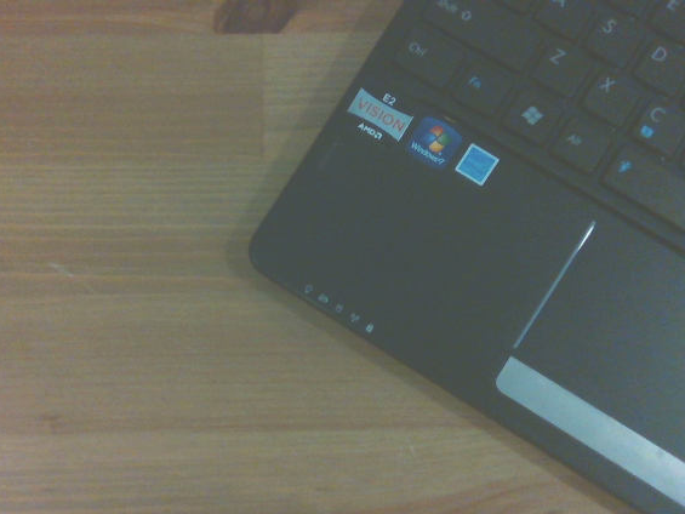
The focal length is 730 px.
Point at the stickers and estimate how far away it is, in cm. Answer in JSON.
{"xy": [418, 132], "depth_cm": 23.7}
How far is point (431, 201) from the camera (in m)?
0.235
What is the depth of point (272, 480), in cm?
23.4
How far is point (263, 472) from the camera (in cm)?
23.4
